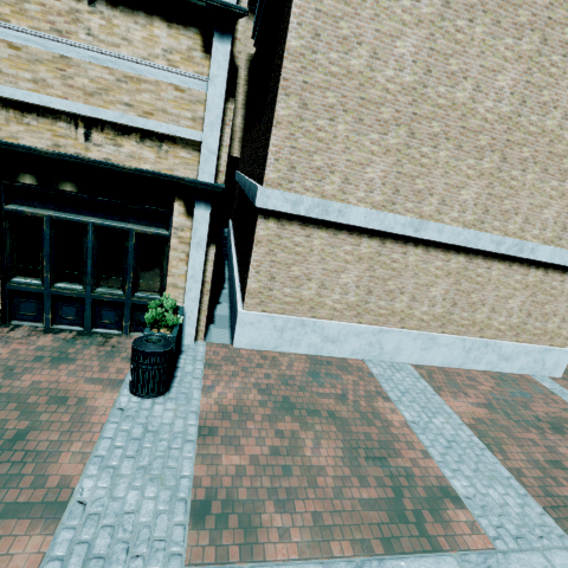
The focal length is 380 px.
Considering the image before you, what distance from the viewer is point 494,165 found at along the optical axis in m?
8.23

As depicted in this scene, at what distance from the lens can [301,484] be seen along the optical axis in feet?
16.3

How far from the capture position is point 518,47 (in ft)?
24.9

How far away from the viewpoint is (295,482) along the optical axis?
16.3 feet

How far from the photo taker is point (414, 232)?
8.33m

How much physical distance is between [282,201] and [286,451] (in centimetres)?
469

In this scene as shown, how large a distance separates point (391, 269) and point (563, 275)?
4.84 meters

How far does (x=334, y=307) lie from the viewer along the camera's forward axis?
28.5 ft

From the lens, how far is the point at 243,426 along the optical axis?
5.93 metres

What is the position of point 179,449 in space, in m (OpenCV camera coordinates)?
(-1.42, 2.29, 5.22)

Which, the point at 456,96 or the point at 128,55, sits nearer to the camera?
the point at 128,55

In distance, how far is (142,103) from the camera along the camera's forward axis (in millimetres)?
6971

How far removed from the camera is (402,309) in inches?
353

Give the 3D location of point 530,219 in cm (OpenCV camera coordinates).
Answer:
(593, -152, 876)

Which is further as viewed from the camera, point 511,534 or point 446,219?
point 446,219

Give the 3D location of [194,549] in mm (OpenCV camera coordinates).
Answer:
(-919, 2782, 3891)

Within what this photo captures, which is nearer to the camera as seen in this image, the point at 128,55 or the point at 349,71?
the point at 128,55

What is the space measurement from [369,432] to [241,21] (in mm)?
7590

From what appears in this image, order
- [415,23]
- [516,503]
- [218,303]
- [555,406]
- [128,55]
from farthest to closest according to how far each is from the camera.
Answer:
[218,303]
[555,406]
[415,23]
[128,55]
[516,503]

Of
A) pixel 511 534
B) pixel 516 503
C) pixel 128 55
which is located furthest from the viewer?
pixel 128 55

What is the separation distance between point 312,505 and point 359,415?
7.72ft

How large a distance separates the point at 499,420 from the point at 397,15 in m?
8.13

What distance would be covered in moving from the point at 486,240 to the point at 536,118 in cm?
274
